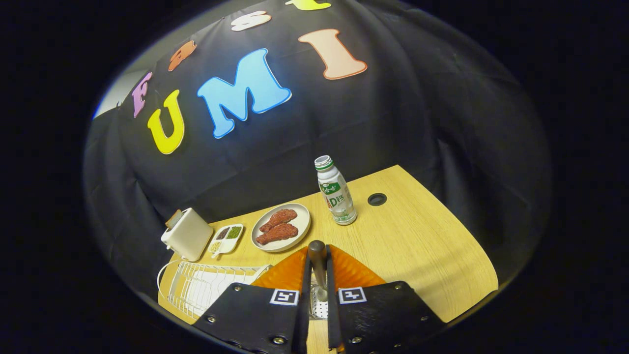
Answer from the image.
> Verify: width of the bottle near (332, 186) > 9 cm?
No
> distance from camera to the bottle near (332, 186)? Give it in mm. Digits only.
317
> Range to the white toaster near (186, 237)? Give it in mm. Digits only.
408
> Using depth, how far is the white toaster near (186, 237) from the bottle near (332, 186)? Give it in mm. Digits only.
565
